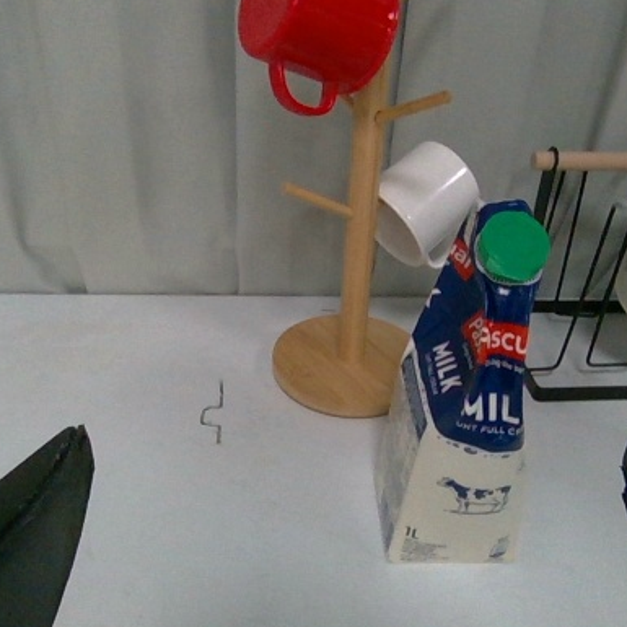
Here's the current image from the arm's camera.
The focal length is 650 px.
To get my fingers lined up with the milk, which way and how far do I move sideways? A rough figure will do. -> 7 cm to the right, approximately.
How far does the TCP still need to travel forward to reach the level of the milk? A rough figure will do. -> About 16 cm along the axis.
